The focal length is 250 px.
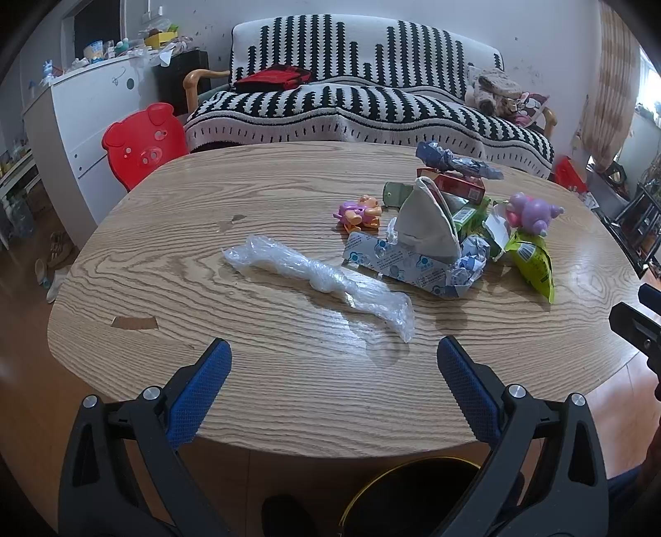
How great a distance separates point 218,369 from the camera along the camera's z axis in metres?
0.095

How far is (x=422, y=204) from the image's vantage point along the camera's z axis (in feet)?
0.672

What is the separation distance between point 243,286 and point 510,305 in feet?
0.918

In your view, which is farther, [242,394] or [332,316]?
[332,316]

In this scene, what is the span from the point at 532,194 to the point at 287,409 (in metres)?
0.601

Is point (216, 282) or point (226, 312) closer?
point (226, 312)

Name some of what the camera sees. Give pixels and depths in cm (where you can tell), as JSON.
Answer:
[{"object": "clear plastic wrap", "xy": [317, 276]}, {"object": "table", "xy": [290, 396], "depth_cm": 16.8}]

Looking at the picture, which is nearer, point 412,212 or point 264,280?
point 412,212

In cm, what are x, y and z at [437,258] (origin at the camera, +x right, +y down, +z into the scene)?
(9.7, -0.8, 21.8)

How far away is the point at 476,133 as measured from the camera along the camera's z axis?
2.491 feet

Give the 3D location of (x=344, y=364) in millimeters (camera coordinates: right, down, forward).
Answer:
(10, 75, 187)

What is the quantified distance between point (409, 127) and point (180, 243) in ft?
2.742

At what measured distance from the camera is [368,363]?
188 mm

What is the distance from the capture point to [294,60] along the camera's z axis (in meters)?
0.990

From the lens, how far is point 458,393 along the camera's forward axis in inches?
3.25

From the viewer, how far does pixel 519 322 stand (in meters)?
0.208

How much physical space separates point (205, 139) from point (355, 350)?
96.6 cm

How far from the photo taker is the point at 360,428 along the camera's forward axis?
0.153 metres
